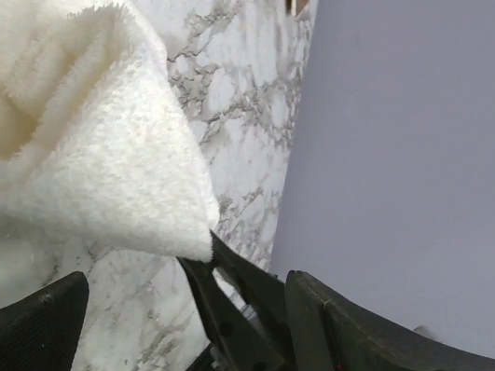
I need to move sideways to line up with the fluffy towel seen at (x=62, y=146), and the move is 0.039 m left.
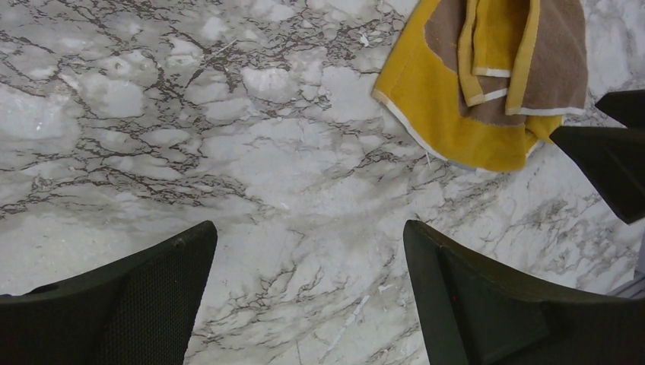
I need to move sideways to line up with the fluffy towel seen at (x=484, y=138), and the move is 0.164 m right.
